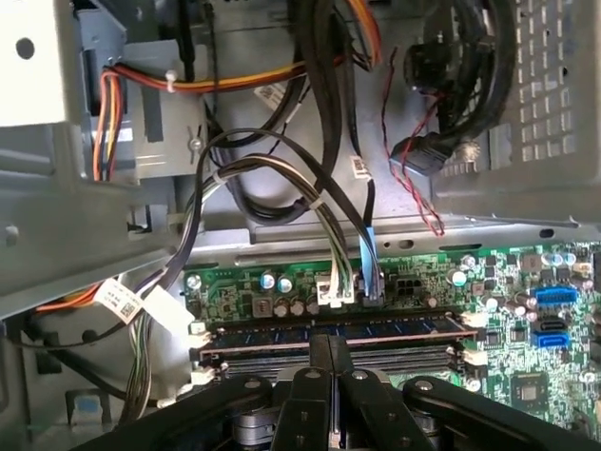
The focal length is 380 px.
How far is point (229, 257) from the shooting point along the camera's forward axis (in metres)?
0.222

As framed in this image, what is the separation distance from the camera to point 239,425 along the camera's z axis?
10.0 centimetres

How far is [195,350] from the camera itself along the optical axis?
0.653ft

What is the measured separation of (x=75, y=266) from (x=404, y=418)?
0.104 m

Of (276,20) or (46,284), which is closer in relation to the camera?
(46,284)

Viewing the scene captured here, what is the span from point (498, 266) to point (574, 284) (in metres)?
0.043

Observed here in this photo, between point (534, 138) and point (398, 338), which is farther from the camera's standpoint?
point (398, 338)

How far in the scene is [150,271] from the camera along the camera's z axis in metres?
0.211

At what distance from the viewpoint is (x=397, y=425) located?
0.272 ft

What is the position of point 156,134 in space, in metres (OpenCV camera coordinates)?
(-0.064, -0.041, 0.168)

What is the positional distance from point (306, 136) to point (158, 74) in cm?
8.7

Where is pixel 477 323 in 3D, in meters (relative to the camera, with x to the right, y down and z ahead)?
(0.093, 0.052, 0.195)

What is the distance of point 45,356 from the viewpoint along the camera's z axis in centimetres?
22.8

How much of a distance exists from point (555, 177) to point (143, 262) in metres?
0.154

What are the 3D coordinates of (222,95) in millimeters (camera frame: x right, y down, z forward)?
(-46, -76, 219)

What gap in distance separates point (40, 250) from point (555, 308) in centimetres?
24.9

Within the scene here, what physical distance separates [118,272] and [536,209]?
0.147m

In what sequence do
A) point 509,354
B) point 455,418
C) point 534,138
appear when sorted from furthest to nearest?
point 509,354 → point 534,138 → point 455,418

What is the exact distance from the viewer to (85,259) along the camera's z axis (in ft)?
0.401

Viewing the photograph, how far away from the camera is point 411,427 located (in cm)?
8.3

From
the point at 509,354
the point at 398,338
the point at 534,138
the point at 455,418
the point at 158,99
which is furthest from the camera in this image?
the point at 509,354

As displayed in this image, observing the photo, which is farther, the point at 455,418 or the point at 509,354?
the point at 509,354

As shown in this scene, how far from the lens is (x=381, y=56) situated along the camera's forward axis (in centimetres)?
22.0
